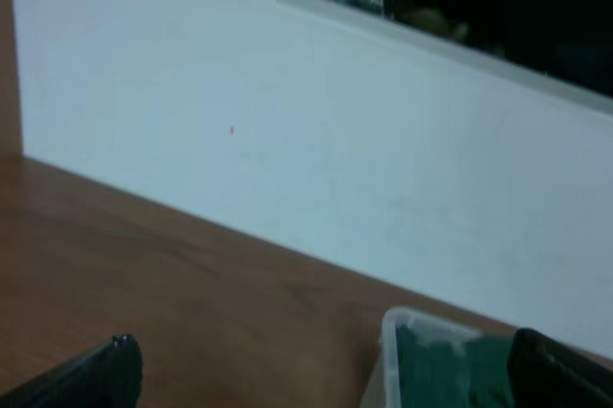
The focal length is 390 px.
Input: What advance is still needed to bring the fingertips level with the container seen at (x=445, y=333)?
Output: 213 millimetres in the pointing direction.
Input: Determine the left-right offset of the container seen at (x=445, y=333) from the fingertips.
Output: Probably 126 millimetres right.
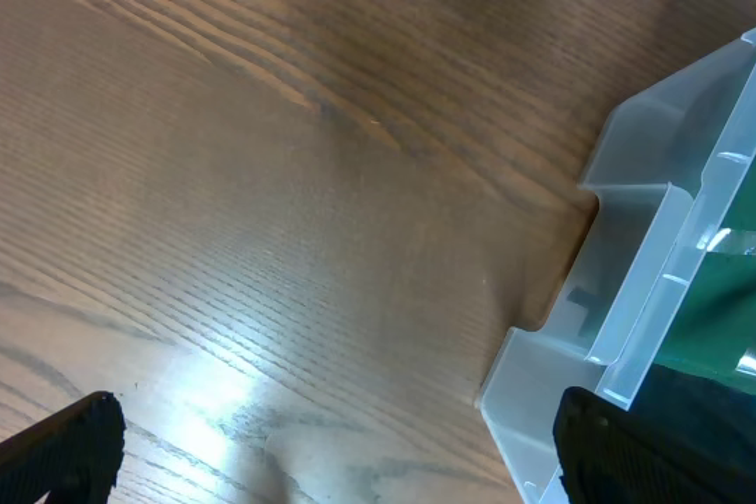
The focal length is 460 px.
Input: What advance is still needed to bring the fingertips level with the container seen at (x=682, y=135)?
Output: 176 millimetres in the pointing direction.
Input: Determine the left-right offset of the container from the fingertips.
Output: Probably 192 millimetres right.
